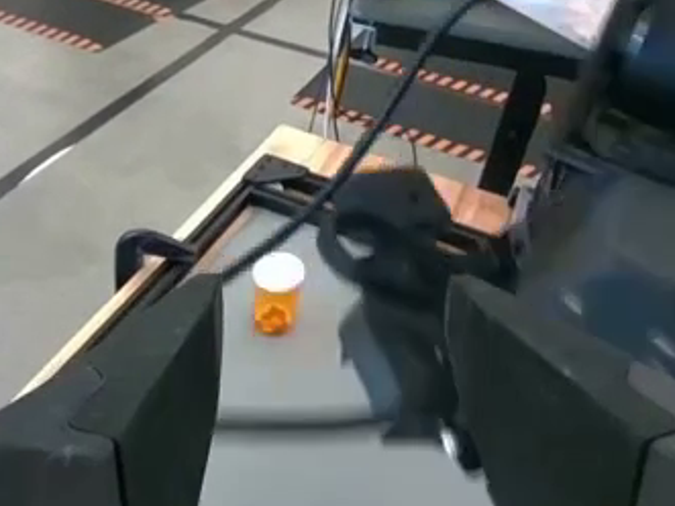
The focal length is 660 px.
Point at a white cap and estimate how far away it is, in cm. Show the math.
Location: (286, 266)
Edge pixels: (251, 272), (304, 272)
Span in the image = 304 - 251 = 53 px
Actual span: about 4.7 cm
Depth = focal length * actual span / span in the image = 660 * 4.7 / 53 = 58.5 cm
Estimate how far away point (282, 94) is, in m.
2.660
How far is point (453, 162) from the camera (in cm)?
236.3
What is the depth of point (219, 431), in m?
0.531
